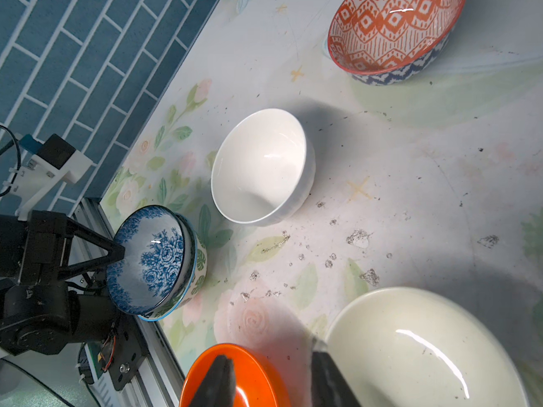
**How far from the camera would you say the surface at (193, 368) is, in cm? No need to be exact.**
It's 26cm away.

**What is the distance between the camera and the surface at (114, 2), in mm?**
500mm or so.

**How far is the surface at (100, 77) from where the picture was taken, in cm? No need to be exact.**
Around 54cm.

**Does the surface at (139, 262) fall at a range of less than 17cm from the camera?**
no

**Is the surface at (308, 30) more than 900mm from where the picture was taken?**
no

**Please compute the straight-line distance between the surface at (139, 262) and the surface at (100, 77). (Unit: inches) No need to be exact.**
About 16in.

